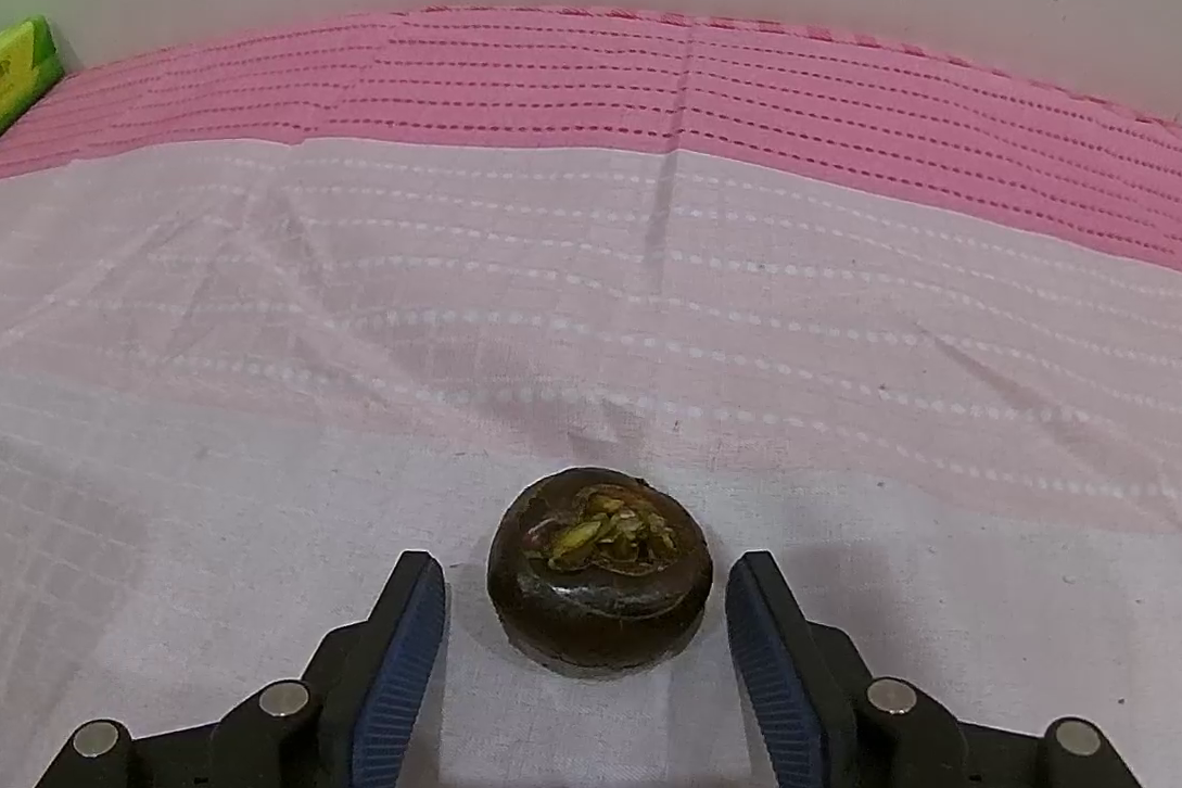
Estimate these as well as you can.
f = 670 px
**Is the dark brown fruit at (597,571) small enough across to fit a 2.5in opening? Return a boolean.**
True

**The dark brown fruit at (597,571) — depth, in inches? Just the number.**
4.1

